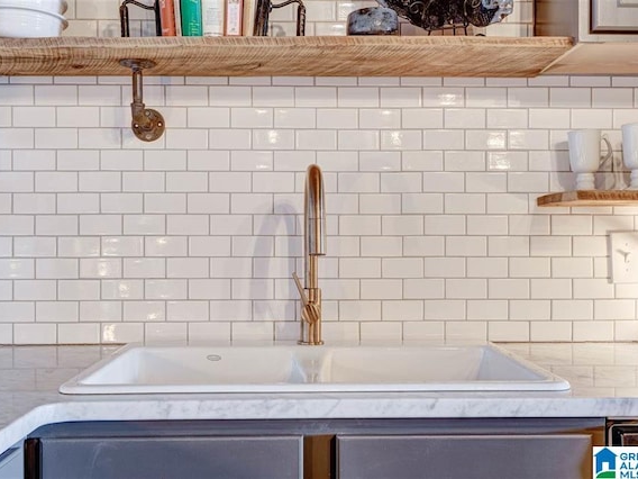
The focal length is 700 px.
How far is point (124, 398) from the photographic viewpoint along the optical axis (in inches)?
45.7

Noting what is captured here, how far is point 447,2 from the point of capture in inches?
63.7

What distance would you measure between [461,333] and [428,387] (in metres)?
0.62

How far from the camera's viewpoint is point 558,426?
46.4 inches

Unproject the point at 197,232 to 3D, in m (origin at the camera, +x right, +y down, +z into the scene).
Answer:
(-0.31, -0.02, 1.79)

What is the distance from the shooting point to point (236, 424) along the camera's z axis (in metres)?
1.16

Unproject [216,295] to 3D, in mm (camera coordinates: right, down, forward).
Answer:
(-265, 143, 1790)

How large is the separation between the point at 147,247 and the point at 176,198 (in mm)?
147

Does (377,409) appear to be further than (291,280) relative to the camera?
No

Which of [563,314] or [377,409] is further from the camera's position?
[563,314]

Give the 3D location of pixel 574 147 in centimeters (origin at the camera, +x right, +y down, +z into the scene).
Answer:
(64, -23, 174)

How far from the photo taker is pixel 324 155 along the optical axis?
180 cm

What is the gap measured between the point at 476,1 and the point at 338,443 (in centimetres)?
104

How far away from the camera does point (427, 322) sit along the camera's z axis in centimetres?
181

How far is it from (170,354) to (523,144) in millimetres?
1047

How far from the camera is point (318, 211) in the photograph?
1.57m

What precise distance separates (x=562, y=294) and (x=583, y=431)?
690 mm

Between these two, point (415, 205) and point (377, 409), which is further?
point (415, 205)

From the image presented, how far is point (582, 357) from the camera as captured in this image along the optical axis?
5.21 feet

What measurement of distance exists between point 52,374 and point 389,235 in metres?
0.88

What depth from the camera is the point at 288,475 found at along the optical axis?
116 cm
